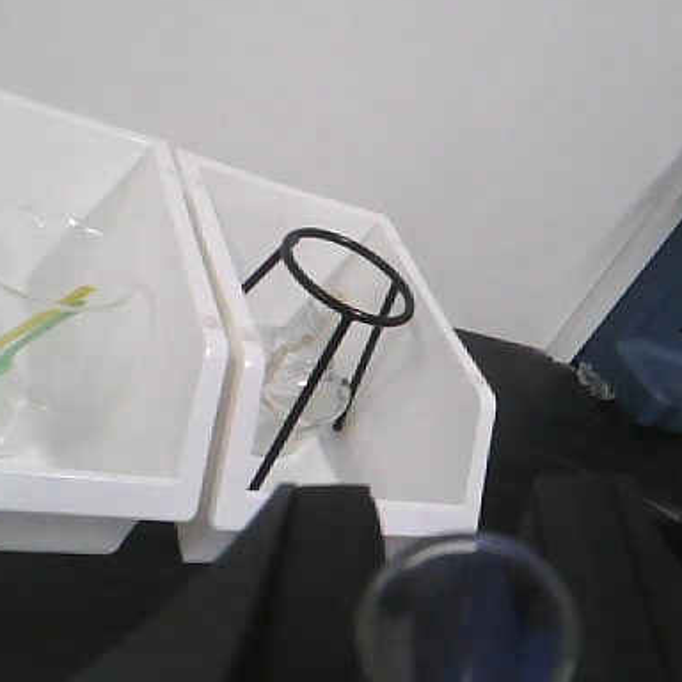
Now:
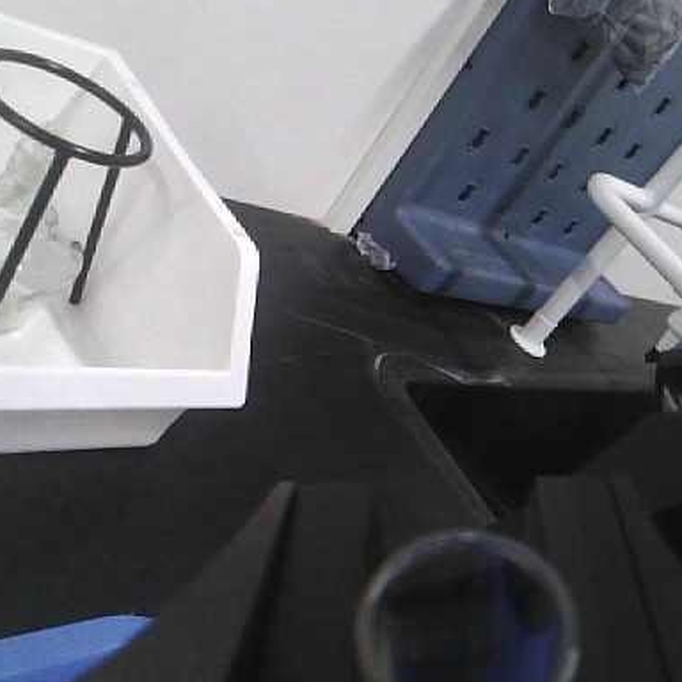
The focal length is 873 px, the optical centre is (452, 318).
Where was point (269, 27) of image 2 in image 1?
[510, 184]
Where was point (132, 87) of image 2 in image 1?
[396, 247]
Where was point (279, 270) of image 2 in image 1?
[506, 400]
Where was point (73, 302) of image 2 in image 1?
[336, 429]
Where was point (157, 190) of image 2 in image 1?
[412, 336]
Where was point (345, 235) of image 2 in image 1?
[567, 364]
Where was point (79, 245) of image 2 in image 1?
[346, 382]
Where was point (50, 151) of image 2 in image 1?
[337, 314]
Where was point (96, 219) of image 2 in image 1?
[362, 361]
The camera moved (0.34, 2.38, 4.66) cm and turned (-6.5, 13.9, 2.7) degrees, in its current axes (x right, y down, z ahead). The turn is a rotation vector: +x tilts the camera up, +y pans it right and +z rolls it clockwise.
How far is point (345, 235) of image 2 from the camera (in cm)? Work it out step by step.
In image 1: (567, 364)
Lens distortion: small
Without the rotation = (567, 364) rotated by (6.5, -13.9, -2.7) degrees = (354, 264)
Shift in y = 264 - 235 = 29 px
Pixels from centre = 264 - 318 = -54 px
Depth = (focal length * move down - pixels from centre * move ahead) / shift = (873 * 2.38 - (-54) * 4.66) / 29 = (2077.74 - (-251.64)) / 29 = 2329.38 / 29 = 80.3 cm
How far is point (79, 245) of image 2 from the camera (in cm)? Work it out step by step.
In image 1: (346, 382)
Lens distortion: small
Without the rotation = (346, 382) rotated by (6.5, -13.9, -2.7) degrees = (121, 294)
Shift in y = 294 - 245 = 49 px
Pixels from centre = 294 - 318 = -24 px
Depth = (focal length * move down - pixels from centre * move ahead) / shift = (873 * 2.38 - (-24) * 4.66) / 49 = (2077.74 - (-111.84)) / 49 = 2189.58 / 49 = 44.7 cm
